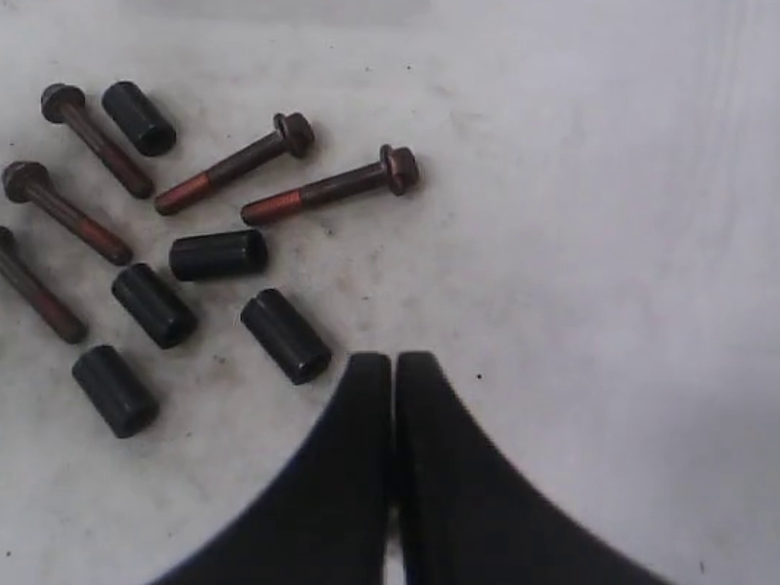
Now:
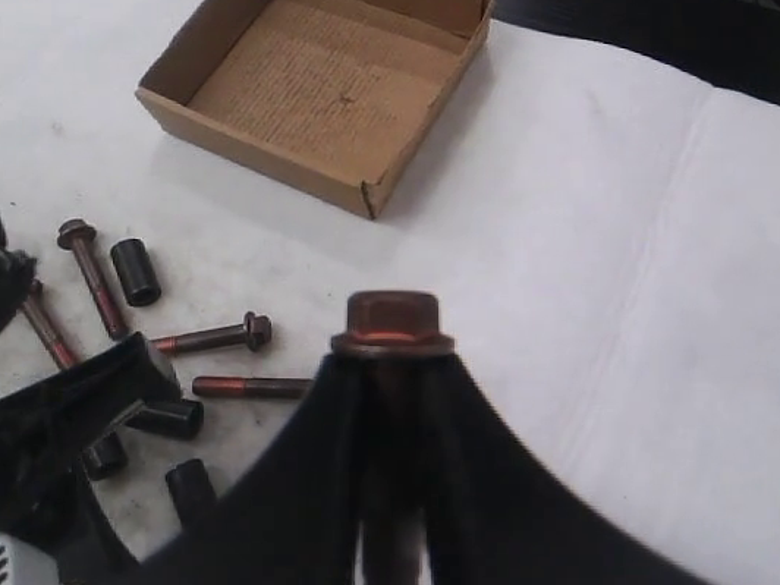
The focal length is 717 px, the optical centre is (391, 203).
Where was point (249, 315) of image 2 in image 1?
[279, 117]
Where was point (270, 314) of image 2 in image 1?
[304, 111]
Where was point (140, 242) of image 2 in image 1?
[130, 84]
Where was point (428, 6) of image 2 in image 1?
out of view
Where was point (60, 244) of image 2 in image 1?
[48, 117]
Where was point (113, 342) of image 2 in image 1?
[140, 201]
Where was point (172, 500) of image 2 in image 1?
[258, 341]
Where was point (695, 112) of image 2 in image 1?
out of view
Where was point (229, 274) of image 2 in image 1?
[244, 88]
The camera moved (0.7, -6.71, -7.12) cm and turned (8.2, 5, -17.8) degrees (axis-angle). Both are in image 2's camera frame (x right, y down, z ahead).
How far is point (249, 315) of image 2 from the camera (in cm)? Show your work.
Match in image 1: (279, 117)
Lens distortion: small
With the camera's turn undone = (279, 117) rotated by (-8.2, -5, 17.8) degrees = (232, 178)
Shift in y = 178 - 315 = -137 px
Pixels from centre = 178 - 203 = -25 px
Depth = (focal length × move down - pixels from centre × move ahead) / shift = (717 × (-6.71) - (-25) × (-7.12)) / (-137) = (-4811.07 - 178) / (-137) = -4989.07 / (-137) = 36.4 cm
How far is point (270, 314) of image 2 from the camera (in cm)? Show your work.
Match in image 1: (304, 111)
Lens distortion: small
With the camera's turn undone = (304, 111) rotated by (-8.2, -5, 17.8) degrees = (259, 180)
Shift in y = 180 - 314 = -134 px
Pixels from centre = 180 - 203 = -23 px
Depth = (focal length × move down - pixels from centre × move ahead) / shift = (717 × (-6.71) - (-23) × (-7.12)) / (-134) = (-4811.07 - 163.76) / (-134) = -4974.83 / (-134) = 37.1 cm
